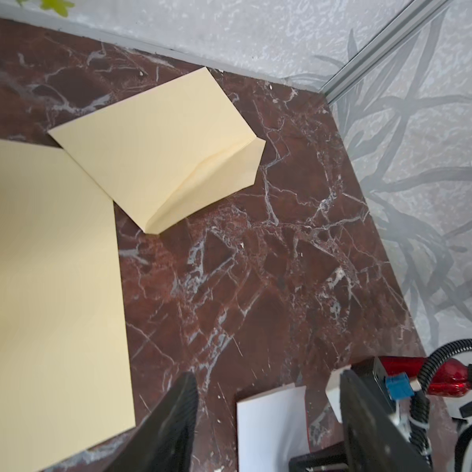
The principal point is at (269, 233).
Question: I need the 3D location of the cream envelope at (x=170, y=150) in the camera's coordinate frame (x right, y down, z forward). What is it in metres?
Answer: (-0.111, -0.089, 0.297)

